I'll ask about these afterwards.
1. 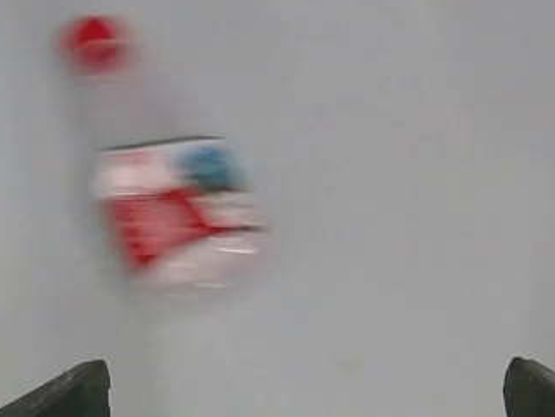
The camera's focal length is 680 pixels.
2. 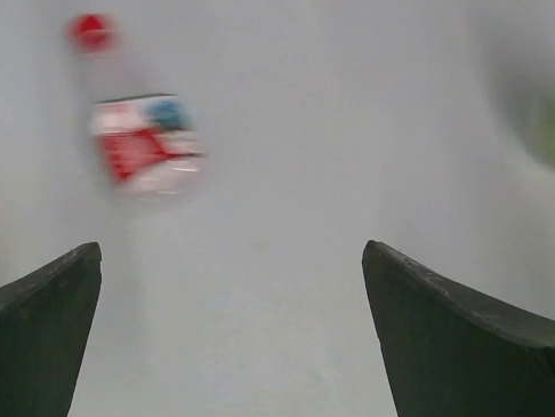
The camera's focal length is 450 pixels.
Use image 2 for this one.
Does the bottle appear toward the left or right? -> left
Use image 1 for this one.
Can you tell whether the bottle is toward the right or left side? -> left
